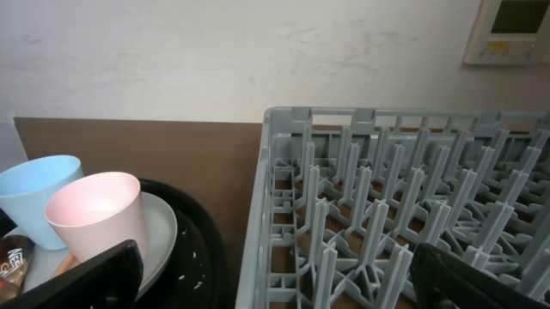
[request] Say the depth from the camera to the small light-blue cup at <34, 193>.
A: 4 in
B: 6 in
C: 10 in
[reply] C
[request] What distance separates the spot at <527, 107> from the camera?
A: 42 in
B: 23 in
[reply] B
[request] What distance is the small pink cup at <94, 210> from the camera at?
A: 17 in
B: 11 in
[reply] B
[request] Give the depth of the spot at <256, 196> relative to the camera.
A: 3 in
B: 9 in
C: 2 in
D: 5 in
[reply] B
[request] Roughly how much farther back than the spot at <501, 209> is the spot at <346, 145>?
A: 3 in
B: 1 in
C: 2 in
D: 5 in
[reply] D
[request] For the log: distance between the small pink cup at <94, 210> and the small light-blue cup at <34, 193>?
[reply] 2 in
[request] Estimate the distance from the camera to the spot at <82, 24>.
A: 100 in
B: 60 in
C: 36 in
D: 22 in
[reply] D
